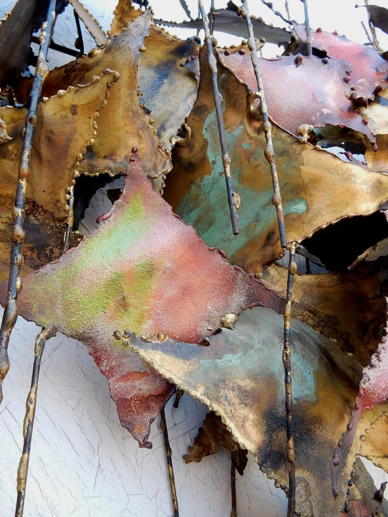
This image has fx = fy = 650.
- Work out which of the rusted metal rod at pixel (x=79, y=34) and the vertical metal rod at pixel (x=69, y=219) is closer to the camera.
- The vertical metal rod is nearer the lens.
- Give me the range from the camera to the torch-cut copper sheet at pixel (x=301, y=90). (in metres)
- It's 0.386 m away.
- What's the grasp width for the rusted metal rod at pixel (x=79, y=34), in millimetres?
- 3 mm, roughly.
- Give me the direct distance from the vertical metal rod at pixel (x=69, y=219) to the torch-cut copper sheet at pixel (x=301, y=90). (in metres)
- That's roughly 0.161 m.
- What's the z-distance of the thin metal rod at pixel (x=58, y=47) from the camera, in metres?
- Looks like 0.414 m.
